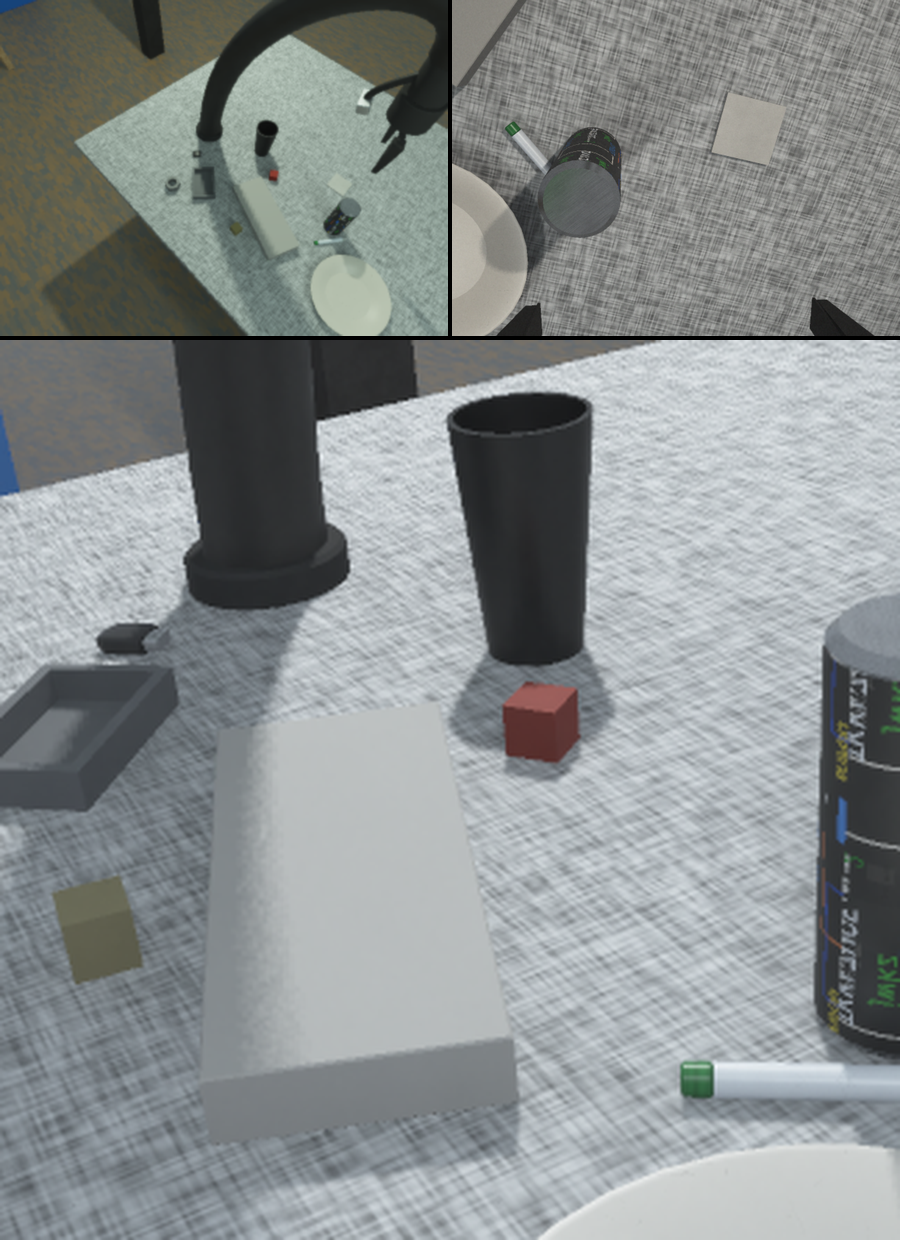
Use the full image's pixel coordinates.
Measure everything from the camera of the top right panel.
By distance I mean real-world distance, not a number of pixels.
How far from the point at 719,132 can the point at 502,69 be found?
20.2 centimetres

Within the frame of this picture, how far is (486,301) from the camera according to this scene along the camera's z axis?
1.375 ft

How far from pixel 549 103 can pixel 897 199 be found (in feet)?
1.169

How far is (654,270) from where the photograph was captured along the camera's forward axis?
44.4cm

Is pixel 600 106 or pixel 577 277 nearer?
pixel 600 106

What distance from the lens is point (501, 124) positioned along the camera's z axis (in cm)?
39.0

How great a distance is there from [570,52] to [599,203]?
166 mm

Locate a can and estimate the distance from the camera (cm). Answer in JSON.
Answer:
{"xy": [583, 184], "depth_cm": 27.5}

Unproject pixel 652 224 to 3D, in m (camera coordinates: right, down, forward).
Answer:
(-0.024, 0.056, 0.431)

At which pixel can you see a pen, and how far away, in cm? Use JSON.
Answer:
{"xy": [528, 147], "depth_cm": 38.7}

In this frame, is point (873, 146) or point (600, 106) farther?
point (873, 146)

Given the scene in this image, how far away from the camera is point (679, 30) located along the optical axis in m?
0.387

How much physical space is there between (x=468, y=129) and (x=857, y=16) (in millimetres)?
365

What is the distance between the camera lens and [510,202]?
0.409 meters

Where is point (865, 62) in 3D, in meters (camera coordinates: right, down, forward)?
(0.176, -0.098, 0.414)

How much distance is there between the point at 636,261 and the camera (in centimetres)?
43.9

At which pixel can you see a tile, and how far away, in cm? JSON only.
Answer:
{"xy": [748, 129], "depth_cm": 41.4}

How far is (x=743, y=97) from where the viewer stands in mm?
405

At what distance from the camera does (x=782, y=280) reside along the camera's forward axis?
0.464 metres
